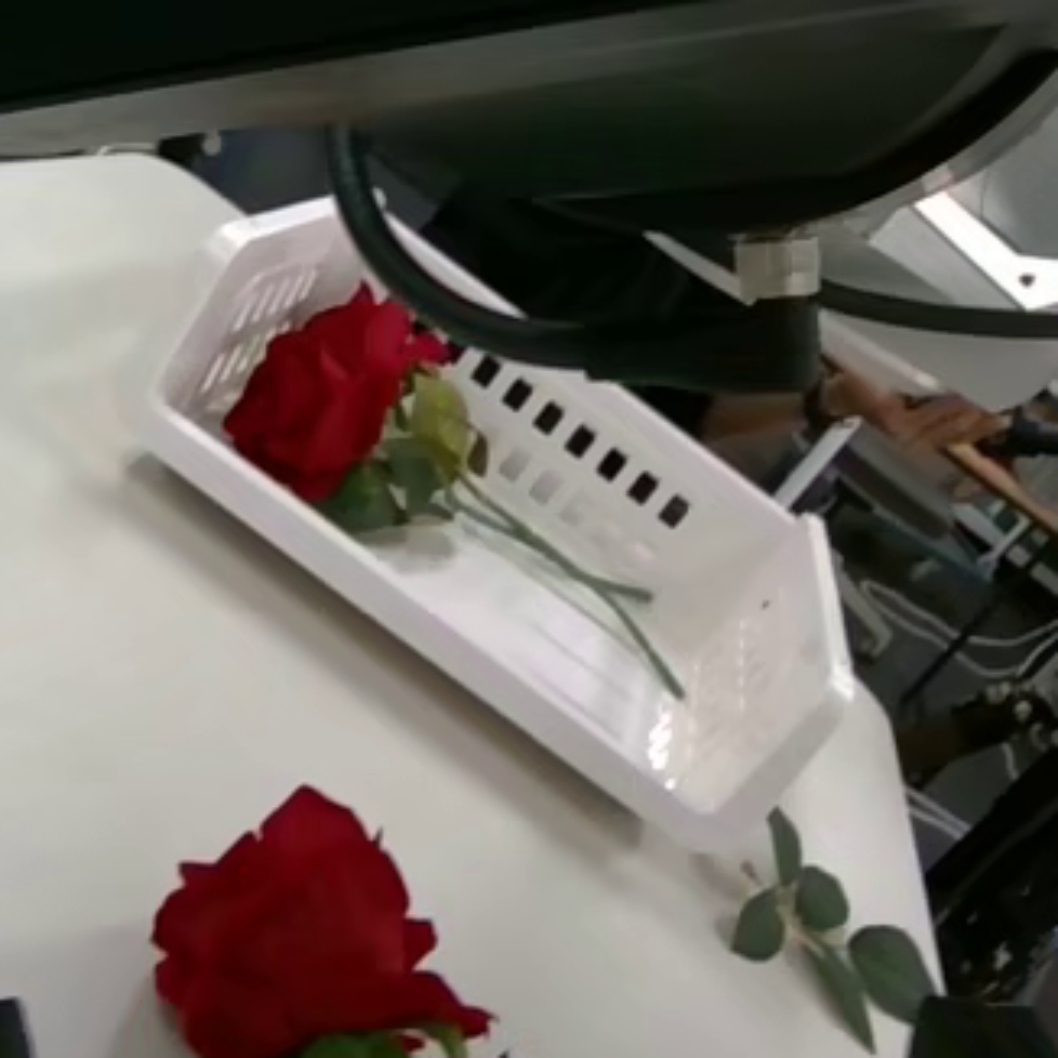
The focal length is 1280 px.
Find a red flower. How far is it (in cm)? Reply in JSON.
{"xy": [300, 933], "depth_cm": 34.6}
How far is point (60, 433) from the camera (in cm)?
59.0
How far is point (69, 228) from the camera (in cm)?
78.8
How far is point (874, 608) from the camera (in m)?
3.880
